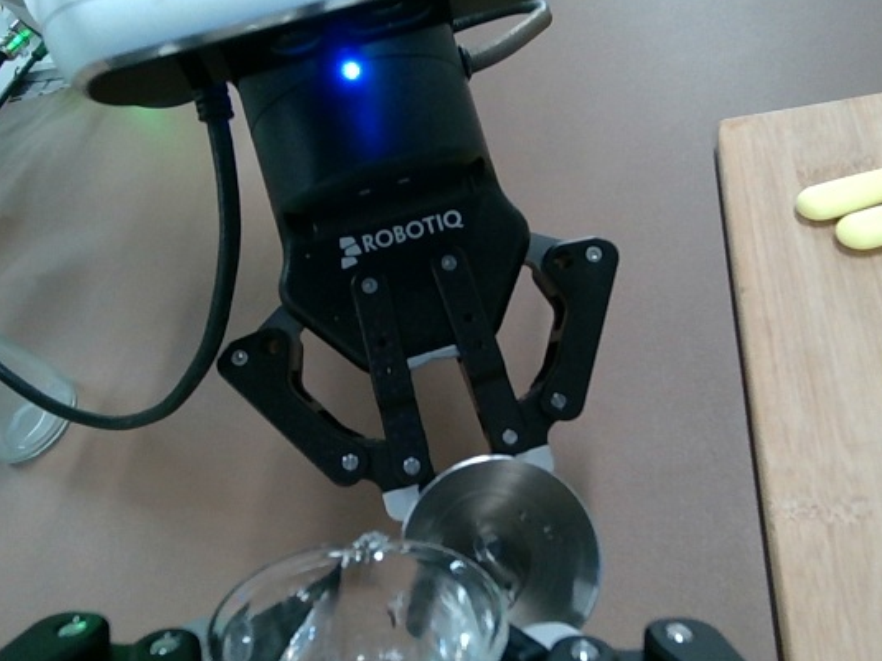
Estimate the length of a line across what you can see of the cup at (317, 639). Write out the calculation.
True span ≈ 5.1 cm
Opposite edges: (206, 639), (506, 639)
Span in the image = 506 - 206 = 300 px
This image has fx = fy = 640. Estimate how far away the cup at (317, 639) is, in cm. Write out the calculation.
Distance from the camera = focal length * true span / span in the image = 640 * 5.1 / 300 = 10.9 cm
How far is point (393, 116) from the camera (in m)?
0.173
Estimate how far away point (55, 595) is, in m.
0.375
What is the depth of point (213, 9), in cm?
12.7
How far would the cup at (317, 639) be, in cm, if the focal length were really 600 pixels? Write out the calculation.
Distance from the camera = focal length * true span / span in the image = 600 * 5.1 / 300 = 10.2 cm
